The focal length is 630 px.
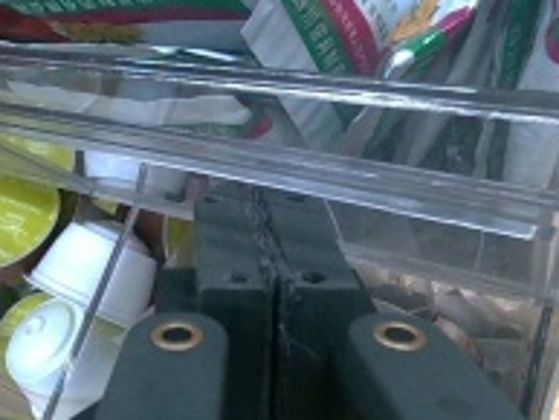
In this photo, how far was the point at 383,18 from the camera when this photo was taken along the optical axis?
0.135 m

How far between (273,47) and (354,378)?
65 mm

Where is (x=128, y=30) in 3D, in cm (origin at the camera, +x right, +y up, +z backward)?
(-3.5, 4.2, -14.1)

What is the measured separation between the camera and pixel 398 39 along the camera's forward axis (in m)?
0.128

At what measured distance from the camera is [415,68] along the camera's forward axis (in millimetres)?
107

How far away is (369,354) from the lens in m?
0.071

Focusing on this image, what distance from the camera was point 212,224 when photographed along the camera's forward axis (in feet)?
0.325

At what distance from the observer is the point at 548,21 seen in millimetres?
114

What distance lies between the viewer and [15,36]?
0.150 m

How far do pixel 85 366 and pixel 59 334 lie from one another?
1.7 cm

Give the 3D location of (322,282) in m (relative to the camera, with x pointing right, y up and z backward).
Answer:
(0.005, -0.009, -0.084)

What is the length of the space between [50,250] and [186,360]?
7.05 inches

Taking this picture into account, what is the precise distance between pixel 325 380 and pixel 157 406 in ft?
0.091

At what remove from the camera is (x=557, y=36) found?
11.1 cm

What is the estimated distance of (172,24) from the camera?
0.450 ft

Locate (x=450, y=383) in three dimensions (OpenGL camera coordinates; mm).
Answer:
(17, -18, -67)
